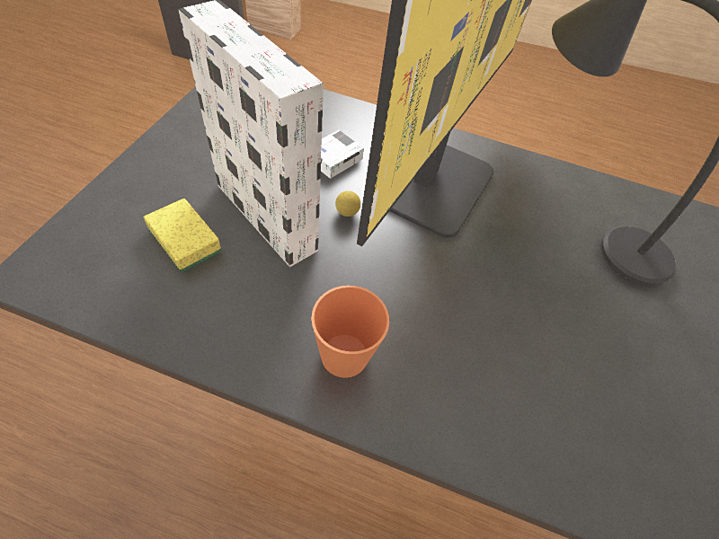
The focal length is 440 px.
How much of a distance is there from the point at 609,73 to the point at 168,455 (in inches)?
52.79

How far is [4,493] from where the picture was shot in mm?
1130

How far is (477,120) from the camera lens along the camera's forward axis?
7.505 feet

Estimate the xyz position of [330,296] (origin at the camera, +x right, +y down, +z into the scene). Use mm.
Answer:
(-36, 32, 532)

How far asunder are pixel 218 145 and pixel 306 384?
370 mm

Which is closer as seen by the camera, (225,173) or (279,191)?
(279,191)

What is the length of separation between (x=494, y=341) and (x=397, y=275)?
173mm

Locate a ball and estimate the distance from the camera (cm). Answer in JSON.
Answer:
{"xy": [348, 203], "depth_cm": 70.7}

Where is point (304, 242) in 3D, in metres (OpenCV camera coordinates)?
(-0.082, -0.041, 0.646)

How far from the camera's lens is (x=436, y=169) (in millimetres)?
791

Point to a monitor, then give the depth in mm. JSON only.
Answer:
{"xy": [429, 104], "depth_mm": 504}

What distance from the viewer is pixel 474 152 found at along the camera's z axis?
2.870 feet

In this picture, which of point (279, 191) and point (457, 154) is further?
point (457, 154)

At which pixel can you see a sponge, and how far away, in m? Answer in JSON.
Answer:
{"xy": [182, 234], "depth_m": 0.645}

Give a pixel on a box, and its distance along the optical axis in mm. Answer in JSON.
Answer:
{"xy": [259, 126], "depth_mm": 504}

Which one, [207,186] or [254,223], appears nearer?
[254,223]

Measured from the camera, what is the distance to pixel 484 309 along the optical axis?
0.66 meters

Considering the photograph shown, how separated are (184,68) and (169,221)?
2024 mm

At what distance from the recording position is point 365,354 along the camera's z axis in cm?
49.5

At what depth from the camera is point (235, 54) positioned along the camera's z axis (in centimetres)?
47.4

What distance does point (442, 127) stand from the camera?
62.4 centimetres
